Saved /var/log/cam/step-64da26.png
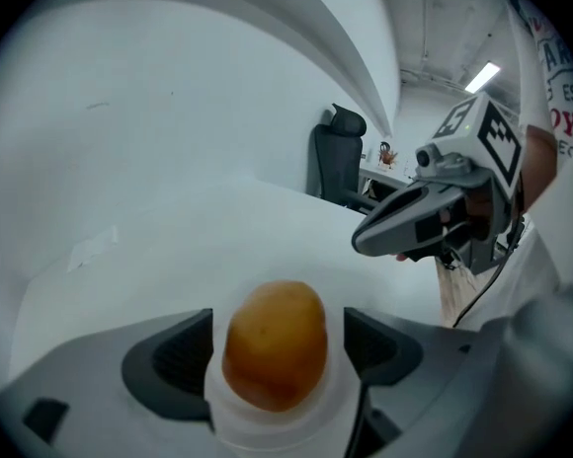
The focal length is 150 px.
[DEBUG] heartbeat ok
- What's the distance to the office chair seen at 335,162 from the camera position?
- 85.4 centimeters
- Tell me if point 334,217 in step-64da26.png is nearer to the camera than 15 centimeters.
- no
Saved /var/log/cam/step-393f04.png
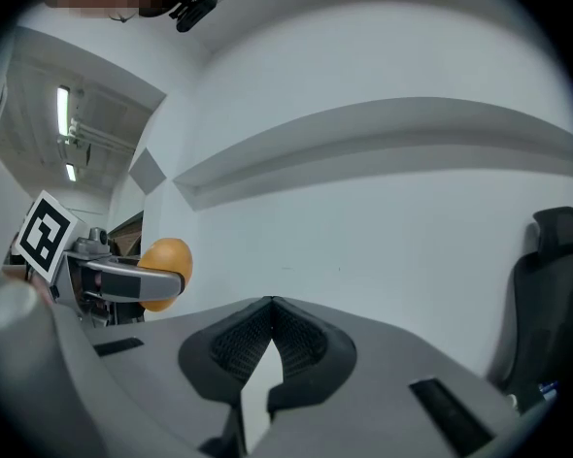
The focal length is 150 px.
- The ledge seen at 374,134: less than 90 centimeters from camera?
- yes
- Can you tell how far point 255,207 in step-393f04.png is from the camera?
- 58.1 centimeters
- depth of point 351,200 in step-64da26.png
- 70.4 centimeters
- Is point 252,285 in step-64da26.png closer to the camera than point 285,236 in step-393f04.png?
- yes
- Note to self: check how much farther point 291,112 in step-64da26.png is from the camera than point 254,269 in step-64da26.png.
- 34.2 centimeters
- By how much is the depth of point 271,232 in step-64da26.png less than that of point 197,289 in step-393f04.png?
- 39.9 centimeters
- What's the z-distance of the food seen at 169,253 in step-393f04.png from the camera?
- 12.2 centimeters
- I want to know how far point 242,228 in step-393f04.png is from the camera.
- 59.9 centimeters
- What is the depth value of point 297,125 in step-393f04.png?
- 38.9 centimeters
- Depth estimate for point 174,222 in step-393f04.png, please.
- 65.6 centimeters
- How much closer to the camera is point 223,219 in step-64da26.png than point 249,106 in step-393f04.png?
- 13.9 centimeters
